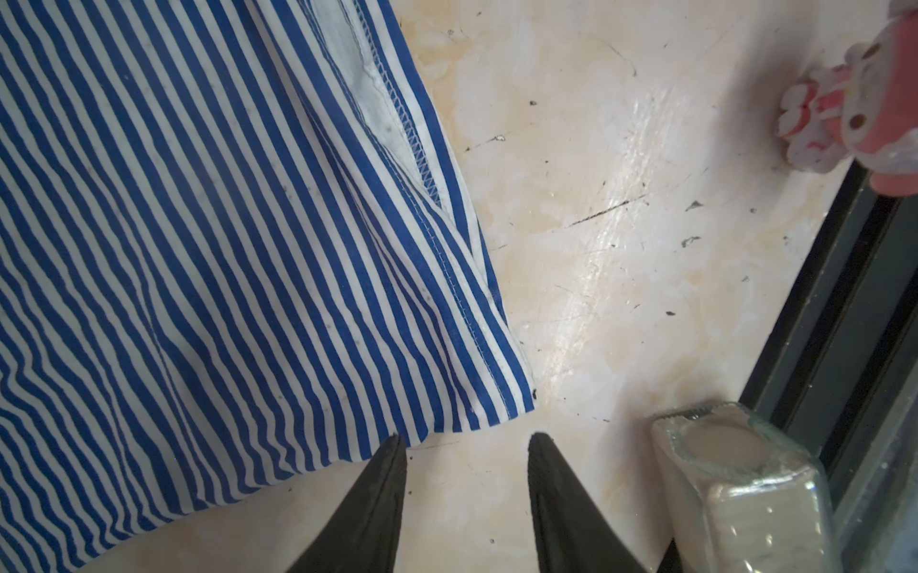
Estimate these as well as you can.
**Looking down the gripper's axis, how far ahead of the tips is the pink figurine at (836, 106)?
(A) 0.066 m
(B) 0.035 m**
(A)

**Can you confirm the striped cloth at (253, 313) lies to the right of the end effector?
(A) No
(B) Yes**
(A)

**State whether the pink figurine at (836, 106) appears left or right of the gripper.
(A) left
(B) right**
(B)

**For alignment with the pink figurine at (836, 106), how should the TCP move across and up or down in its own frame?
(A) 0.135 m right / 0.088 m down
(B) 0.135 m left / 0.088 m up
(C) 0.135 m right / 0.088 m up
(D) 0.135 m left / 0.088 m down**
(C)

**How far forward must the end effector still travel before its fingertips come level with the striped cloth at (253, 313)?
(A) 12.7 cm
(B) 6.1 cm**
(B)

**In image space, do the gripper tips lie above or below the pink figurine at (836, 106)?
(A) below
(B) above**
(A)

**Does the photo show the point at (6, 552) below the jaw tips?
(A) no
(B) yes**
(B)

